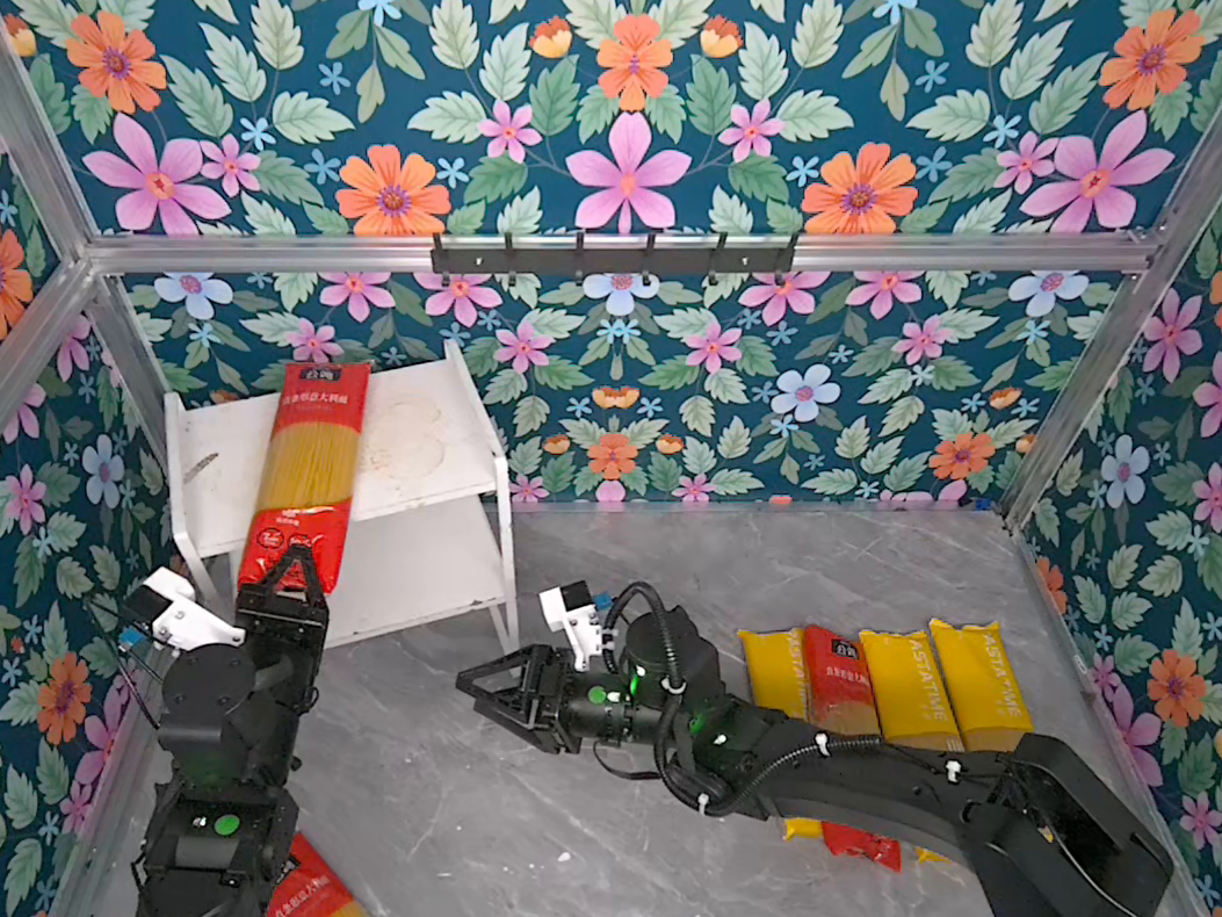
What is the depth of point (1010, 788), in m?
0.514
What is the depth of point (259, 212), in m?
0.925
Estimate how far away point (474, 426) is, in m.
0.821
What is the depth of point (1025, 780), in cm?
52.4
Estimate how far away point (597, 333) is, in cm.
105.8
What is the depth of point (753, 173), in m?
0.893
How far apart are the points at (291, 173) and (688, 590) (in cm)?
67.9
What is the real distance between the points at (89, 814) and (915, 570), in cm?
108.6
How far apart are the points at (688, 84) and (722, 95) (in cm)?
3.6
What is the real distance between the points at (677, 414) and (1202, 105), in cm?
62.2
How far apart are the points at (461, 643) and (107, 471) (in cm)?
48.3
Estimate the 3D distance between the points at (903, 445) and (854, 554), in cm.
17.2
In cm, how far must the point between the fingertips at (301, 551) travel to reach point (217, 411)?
23.0
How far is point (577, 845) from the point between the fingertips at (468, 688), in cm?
26.0
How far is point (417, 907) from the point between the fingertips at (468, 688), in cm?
27.9
